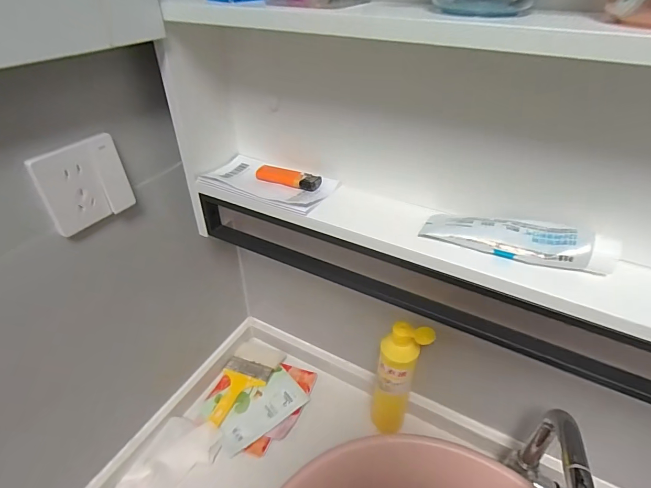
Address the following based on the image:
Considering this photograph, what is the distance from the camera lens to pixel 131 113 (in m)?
0.453

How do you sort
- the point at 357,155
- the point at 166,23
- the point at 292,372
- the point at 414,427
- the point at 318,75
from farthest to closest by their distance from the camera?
the point at 292,372, the point at 414,427, the point at 357,155, the point at 318,75, the point at 166,23

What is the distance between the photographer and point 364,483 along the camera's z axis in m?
0.559

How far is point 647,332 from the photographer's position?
0.313 m

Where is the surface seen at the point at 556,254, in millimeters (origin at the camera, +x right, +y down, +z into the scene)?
(205, 9, 348)

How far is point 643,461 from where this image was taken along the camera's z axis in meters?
0.672

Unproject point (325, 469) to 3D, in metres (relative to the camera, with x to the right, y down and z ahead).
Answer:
(0.000, 0.308, 0.533)

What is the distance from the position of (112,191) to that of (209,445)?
0.423 m

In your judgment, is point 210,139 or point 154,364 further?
point 154,364

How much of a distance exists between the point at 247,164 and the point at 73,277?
0.851 ft

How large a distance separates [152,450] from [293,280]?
379 millimetres

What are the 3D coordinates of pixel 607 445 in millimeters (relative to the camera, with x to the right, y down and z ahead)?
(511, 365, 708)

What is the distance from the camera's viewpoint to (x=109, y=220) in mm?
454

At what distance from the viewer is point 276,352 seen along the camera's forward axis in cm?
77.2

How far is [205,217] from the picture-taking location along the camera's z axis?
0.526 m

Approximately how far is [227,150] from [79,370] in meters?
0.394

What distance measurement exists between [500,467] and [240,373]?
44.2cm

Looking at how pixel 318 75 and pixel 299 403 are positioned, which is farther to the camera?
pixel 299 403

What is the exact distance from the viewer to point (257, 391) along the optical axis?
69.2 cm

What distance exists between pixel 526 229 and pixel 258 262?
543 mm

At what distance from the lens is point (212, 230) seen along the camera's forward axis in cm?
53.6

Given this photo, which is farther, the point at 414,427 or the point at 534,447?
the point at 414,427

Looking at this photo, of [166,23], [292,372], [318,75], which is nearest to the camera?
[166,23]
